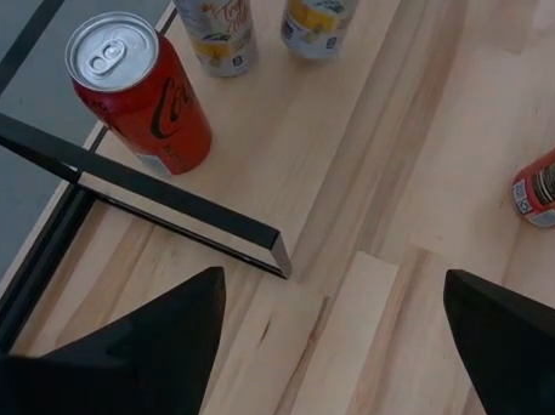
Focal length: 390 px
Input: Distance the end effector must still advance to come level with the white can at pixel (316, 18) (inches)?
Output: 9.3 in or so.
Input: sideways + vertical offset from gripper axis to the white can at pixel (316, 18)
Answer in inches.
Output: It's 0.2 in to the left and 3.9 in up in the gripper's frame.
